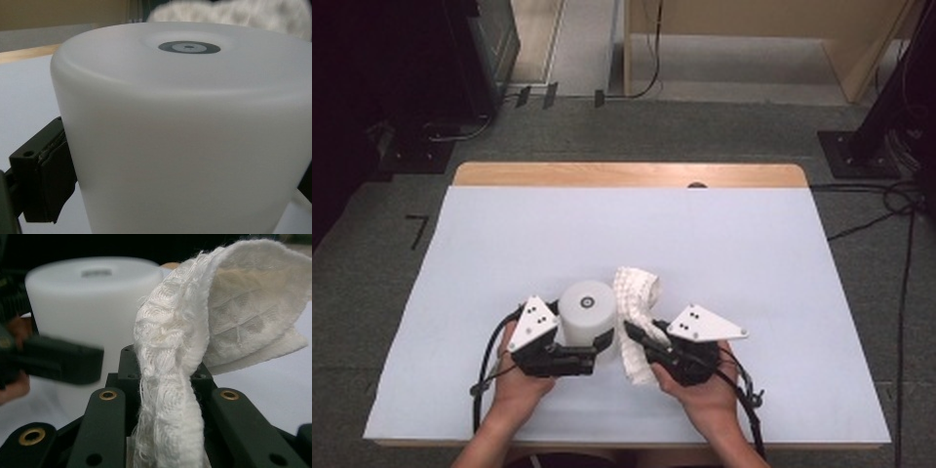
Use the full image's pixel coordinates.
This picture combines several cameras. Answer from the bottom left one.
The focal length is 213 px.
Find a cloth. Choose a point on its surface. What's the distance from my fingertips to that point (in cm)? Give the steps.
Where the fingertips would meet: at (156, 363), depth ≈ 11.2 cm
Cloth: at (206, 336), depth ≈ 7.9 cm
Ahead = object depth − fingertip depth = 7.9 − 11.2 = -3.3 cm
Right of the fingertips ≈ 1.6 cm
Down from the fingertips ≈ -1.2 cm
Straight-line distance = √(ahead² + right² + down²) = √((-3.3)² + 1.6² + (-1.2)²) = 3.9 cm
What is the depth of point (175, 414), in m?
0.063
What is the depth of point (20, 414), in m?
0.239
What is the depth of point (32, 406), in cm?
24.5
